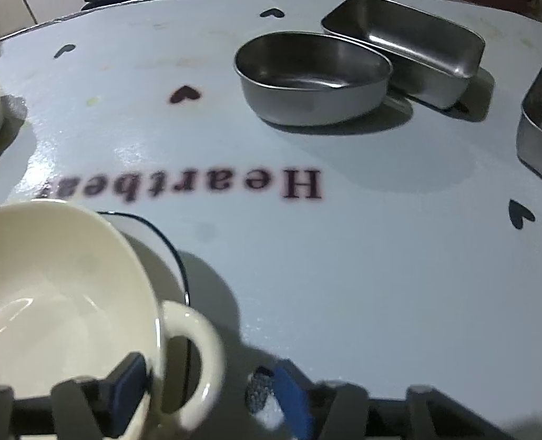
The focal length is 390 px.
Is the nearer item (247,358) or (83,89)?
(247,358)

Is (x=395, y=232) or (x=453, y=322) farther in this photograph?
(x=395, y=232)

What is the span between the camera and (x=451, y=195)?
0.257 m

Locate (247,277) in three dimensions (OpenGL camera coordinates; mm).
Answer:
(-14, -33, -227)

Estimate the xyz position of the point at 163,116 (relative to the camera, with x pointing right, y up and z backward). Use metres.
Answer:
(-0.088, 0.089, -0.315)

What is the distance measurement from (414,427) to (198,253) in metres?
0.186

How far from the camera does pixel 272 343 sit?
0.670 ft

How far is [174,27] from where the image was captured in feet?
1.346

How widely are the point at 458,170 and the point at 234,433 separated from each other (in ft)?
0.771

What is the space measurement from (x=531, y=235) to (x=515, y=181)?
4.8 centimetres

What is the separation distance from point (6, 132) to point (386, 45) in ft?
1.302

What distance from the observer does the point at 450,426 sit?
0.074 m

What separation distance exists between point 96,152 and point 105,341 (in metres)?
0.179

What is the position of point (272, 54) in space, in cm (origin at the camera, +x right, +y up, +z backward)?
(0.5, 13.6, -30.3)

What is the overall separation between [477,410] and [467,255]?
9.6 centimetres

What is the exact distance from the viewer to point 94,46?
16.08 inches

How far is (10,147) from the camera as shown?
31.7 cm

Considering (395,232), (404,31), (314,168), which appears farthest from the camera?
(404,31)

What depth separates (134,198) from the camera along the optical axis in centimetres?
26.7

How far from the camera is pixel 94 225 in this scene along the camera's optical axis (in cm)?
16.8

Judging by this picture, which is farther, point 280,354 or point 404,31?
point 404,31

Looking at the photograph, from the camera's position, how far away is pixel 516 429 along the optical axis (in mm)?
167

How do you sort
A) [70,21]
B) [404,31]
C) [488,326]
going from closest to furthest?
[488,326] → [404,31] → [70,21]
